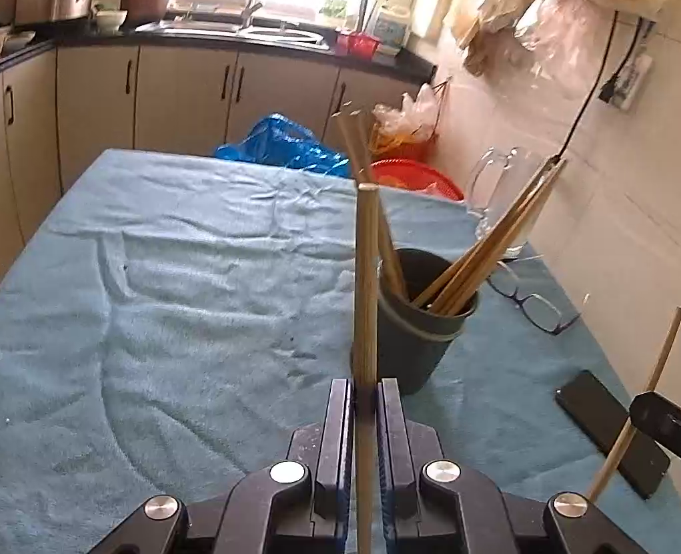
Can you measure the blue towel near (x=168, y=308) to the holder near (x=425, y=334) in mm?

~226 mm.

depth check: the blue towel near (x=168, y=308) vs the spot at pixel (x=672, y=368), which is farther

The spot at pixel (x=672, y=368).

The holder near (x=425, y=334) is less than 100 mm from camera, true? Yes or no?

No.

ok so the spot at pixel (x=272, y=53) and the spot at pixel (x=207, y=214), which one is further away from the camera in this shot

The spot at pixel (x=272, y=53).

Could you estimate how far the spot at pixel (x=670, y=536) is from the camera in mm?

~245 mm.

